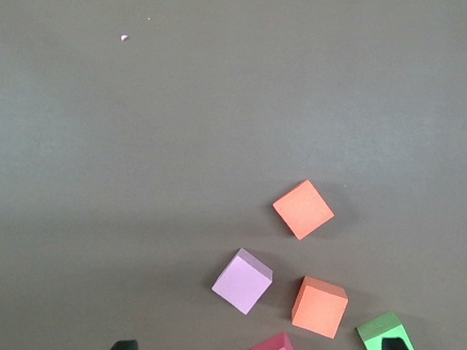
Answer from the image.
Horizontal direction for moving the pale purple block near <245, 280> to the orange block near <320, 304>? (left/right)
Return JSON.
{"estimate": "right"}
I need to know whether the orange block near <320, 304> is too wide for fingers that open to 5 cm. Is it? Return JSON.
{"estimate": true}
